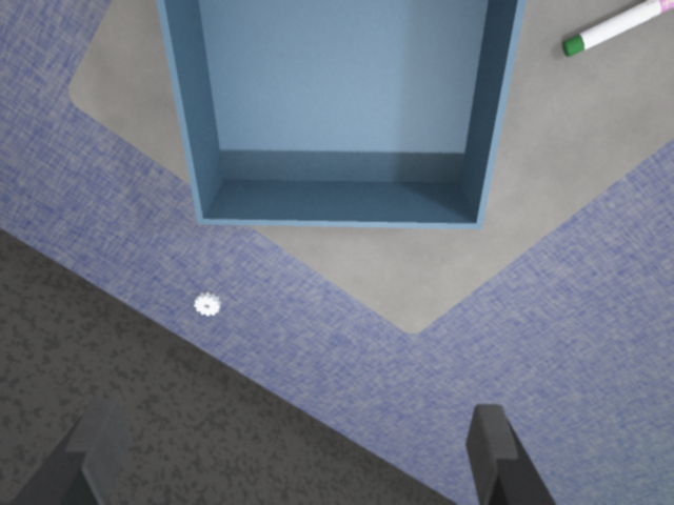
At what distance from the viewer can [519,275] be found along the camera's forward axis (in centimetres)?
47.7

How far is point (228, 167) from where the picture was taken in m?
0.420

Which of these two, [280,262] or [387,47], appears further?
[280,262]

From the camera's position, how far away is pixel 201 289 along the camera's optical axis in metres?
0.502

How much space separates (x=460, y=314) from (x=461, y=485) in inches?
12.64

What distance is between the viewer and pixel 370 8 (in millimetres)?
347

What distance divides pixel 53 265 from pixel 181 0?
511 millimetres

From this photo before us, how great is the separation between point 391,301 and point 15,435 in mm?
430

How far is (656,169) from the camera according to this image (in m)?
0.411

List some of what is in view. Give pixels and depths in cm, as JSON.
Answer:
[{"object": "marker", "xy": [615, 25], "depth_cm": 34.0}, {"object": "bin", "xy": [341, 108], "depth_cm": 38.8}, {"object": "gear", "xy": [207, 303], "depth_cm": 50.1}]

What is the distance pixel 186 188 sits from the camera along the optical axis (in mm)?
437

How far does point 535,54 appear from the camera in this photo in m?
0.363

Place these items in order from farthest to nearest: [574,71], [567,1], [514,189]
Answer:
[514,189] > [574,71] > [567,1]

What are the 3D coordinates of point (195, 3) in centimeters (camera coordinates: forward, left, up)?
(34.1, 10.0, 17.6)

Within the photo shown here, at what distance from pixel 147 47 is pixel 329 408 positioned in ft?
1.447

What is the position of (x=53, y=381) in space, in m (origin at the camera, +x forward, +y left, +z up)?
(0.584, 0.343, -0.156)

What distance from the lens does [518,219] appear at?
442 millimetres

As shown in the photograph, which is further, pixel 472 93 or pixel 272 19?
pixel 472 93
